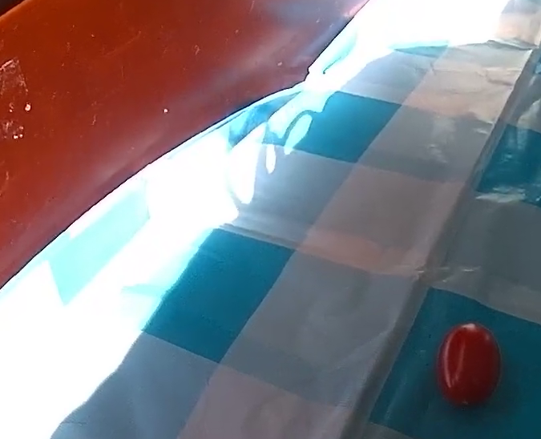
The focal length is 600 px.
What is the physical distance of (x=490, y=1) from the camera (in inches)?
15.20

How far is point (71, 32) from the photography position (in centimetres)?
19.7

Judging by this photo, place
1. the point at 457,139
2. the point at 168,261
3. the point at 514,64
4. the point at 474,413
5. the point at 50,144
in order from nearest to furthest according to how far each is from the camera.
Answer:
the point at 474,413, the point at 50,144, the point at 168,261, the point at 457,139, the point at 514,64

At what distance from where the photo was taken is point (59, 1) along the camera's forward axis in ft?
0.615

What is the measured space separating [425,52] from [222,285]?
199mm

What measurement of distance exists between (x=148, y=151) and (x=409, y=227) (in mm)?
115

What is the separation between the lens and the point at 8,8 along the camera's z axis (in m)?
0.171

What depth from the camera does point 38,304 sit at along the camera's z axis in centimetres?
21.9

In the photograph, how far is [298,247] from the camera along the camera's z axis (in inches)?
9.11

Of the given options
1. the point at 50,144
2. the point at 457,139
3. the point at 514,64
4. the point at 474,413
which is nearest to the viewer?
the point at 474,413

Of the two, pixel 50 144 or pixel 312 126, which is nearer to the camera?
pixel 50 144

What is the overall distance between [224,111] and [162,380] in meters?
0.144

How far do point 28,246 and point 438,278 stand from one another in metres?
0.151

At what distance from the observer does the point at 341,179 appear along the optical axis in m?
0.258

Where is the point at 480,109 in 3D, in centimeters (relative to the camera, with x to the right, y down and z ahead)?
(10.2, -5.8, 28.5)

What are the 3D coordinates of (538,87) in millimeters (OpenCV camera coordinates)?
(140, -76, 297)

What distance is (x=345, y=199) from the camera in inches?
9.74

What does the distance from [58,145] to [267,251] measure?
90mm

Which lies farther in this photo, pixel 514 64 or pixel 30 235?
pixel 514 64

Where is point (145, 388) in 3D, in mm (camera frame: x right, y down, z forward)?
(-44, 55, 196)

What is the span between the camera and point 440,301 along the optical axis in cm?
20.1

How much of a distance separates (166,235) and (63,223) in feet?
0.147
